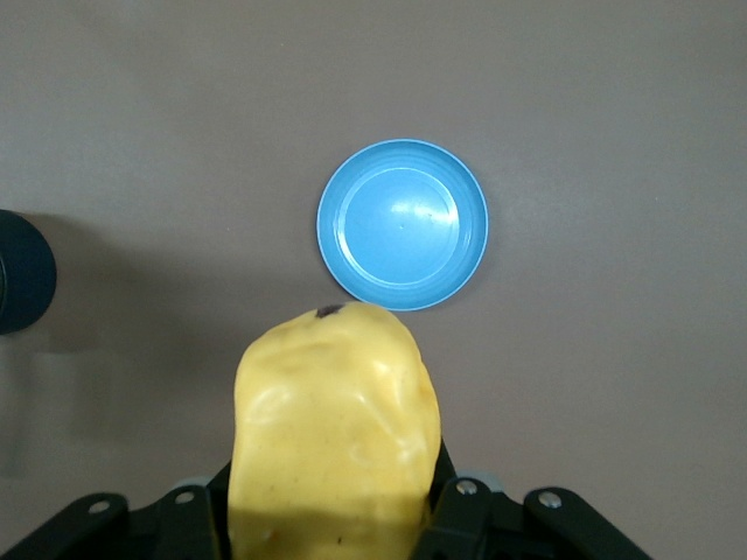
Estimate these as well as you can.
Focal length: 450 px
(1) Determine the physical width of the plate at column 403, row 209. Answer in cm. Tell me briefly.
Solution: The real-world width of the plate at column 403, row 209 is close to 19.9 cm.
(2) How far does the plate at column 403, row 209 lie from the point of view of this shot, in cm? Tell me briefly.
Solution: The camera sees the plate at column 403, row 209 at a depth of 53.5 cm.
